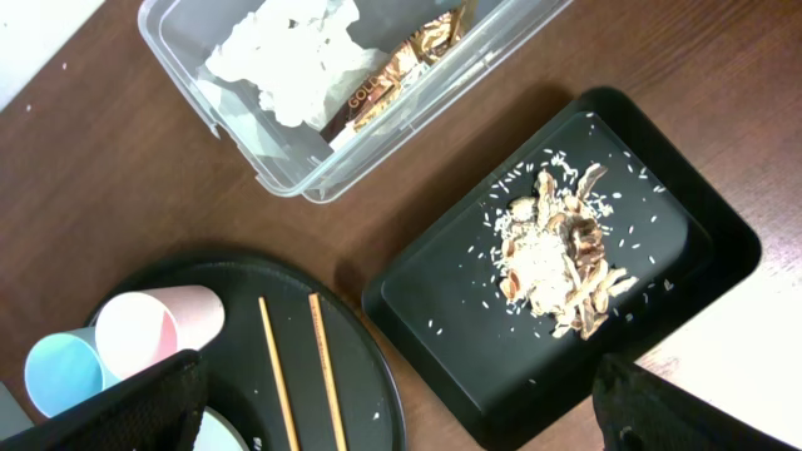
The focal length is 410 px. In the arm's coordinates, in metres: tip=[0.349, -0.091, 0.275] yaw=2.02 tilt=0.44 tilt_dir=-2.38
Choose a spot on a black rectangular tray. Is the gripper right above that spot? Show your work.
Black rectangular tray: pixel (508, 375)
Where the gripper would land: (443, 258)
Offset right in the picture: about 0.059 m
Offset up in the picture: about -0.106 m
Picture right, in the arm's axes = (cos(yaw), sin(yaw)) = (cos(2.02), sin(2.02)) = (-0.434, 0.901)
Picture up, in the arm's axes = (-sin(yaw), cos(yaw)) = (-0.901, -0.434)
Move = offset right * picture right + offset up * picture up = 0.059 * (-0.434, 0.901) + (-0.106) * (-0.901, -0.434) = (0.070, 0.099) m
Goal = tip + move = (0.349, -0.091) + (0.070, 0.099) = (0.419, 0.008) m
Length of the move = sqrt(0.070^2 + 0.099^2) = 0.121 m
Lined up (within 0.02 m)? 0.121 >= 0.02, so no
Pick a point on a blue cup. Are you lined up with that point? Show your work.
Blue cup: pixel (68, 376)
Where the gripper would land: (443, 258)
Offset right in the picture: about -0.340 m
Offset up in the picture: about -0.109 m
Picture right, in the arm's axes = (cos(yaw), sin(yaw)) = (cos(2.02), sin(2.02)) = (-0.434, 0.901)
Picture up, in the arm's axes = (-sin(yaw), cos(yaw)) = (-0.901, -0.434)
Move = offset right * picture right + offset up * picture up = -0.340 * (-0.434, 0.901) + (-0.109) * (-0.901, -0.434) = (0.246, -0.259) m
Goal = tip + move = (0.349, -0.091) + (0.246, -0.259) = (0.595, -0.350) m
Length of the move = sqrt(0.246^2 + (-0.259)^2) = 0.357 m
Lined up (within 0.02 m)? 0.357 >= 0.02, so no
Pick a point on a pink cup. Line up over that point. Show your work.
Pink cup: pixel (159, 321)
Where the gripper would land: (443, 258)
Offset right in the picture: about -0.240 m
Offset up in the picture: about -0.052 m
Picture right, in the arm's axes = (cos(yaw), sin(yaw)) = (cos(2.02), sin(2.02)) = (-0.434, 0.901)
Picture up, in the arm's axes = (-sin(yaw), cos(yaw)) = (-0.901, -0.434)
Move = offset right * picture right + offset up * picture up = -0.240 * (-0.434, 0.901) + (-0.052) * (-0.901, -0.434) = (0.151, -0.194) m
Goal = tip + move = (0.349, -0.091) + (0.151, -0.194) = (0.500, -0.285) m
Length of the move = sqrt(0.151^2 + (-0.194)^2) = 0.246 m
Already lined up (within 0.02 m)? 0.246 >= 0.02, so no
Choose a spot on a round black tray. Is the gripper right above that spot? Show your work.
Round black tray: pixel (246, 276)
Where the gripper would land: (443, 258)
Offset right in the picture: about -0.193 m
Offset up in the picture: about -0.020 m
Picture right, in the arm's axes = (cos(yaw), sin(yaw)) = (cos(2.02), sin(2.02)) = (-0.434, 0.901)
Picture up, in the arm's axes = (-sin(yaw), cos(yaw)) = (-0.901, -0.434)
Move = offset right * picture right + offset up * picture up = -0.193 * (-0.434, 0.901) + (-0.020) * (-0.901, -0.434) = (0.102, -0.165) m
Goal = tip + move = (0.349, -0.091) + (0.102, -0.165) = (0.451, -0.256) m
Length of the move = sqrt(0.102^2 + (-0.165)^2) = 0.194 m
Lined up (within 0.02 m)? 0.194 >= 0.02, so no
